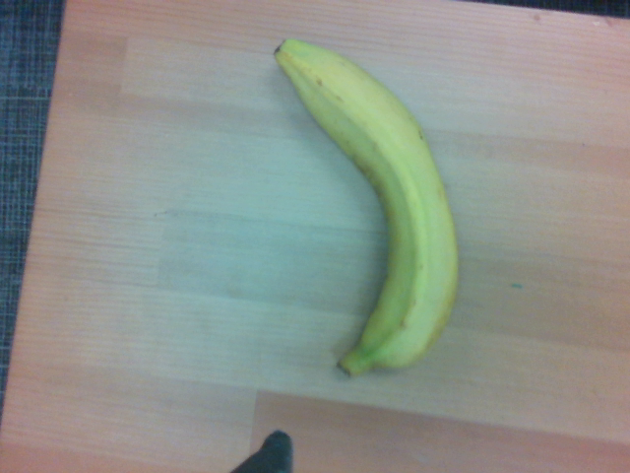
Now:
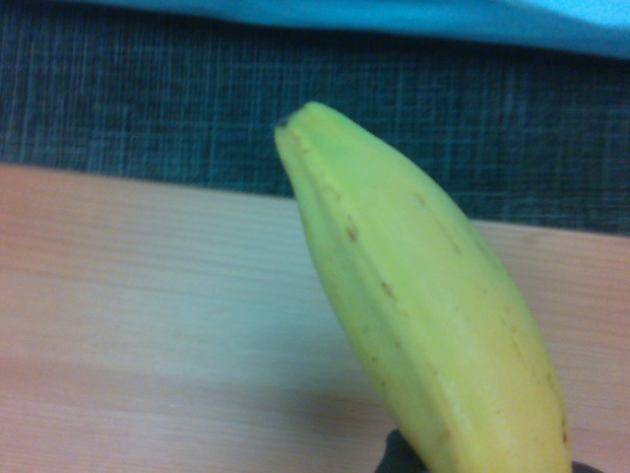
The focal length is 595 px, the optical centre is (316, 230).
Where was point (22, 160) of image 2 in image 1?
out of view
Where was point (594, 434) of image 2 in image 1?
[566, 164]
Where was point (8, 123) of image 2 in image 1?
out of view
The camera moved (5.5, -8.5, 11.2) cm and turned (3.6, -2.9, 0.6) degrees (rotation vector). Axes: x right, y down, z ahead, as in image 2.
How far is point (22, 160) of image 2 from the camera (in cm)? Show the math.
In image 1: out of view, so can't triangulate
Depth ≈ 22.9 cm
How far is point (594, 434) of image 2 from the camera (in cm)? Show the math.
In image 1: (566, 164)
Lens distortion: small
Corrected for the turn = (566, 164) rotated by (-3.6, 2.9, -0.6) degrees = (600, 198)
Parallax in y = 198 - 434 = -236 px
Pixels from centre = 198 - 230 = -32 px
Depth = (focal length * move down - pixels from centre * move ahead) / parallax = (595 * (-8.5) - (-32) * 11.2) / (-236) = (-5057.5 - (-358.4)) / (-236) = -4699.1 / (-236) = 19.9 cm
